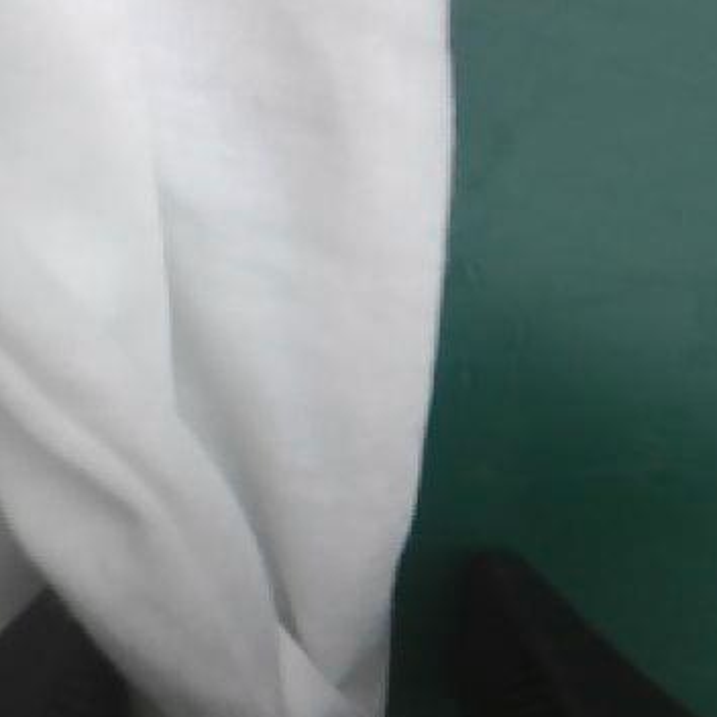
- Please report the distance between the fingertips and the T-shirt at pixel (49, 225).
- 2.3 in from the fingertips.
